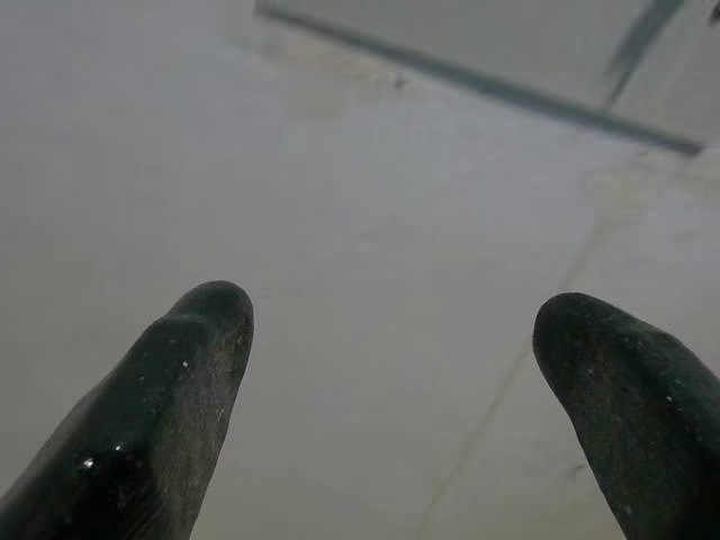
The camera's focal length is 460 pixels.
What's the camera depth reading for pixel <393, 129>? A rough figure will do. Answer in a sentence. From the viewpoint of this photo, pixel <393, 129> is 32 cm away.
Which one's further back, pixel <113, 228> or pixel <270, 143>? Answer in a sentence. When pixel <113, 228> and pixel <270, 143> are compared by camera distance, the farther is pixel <113, 228>.
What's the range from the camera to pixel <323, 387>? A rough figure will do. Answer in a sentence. In camera coordinates, pixel <323, 387> has a depth of 47 cm.
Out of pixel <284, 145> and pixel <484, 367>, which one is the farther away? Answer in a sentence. Between pixel <284, 145> and pixel <484, 367>, the one lying at greater depth is pixel <484, 367>.
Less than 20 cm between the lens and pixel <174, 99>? no
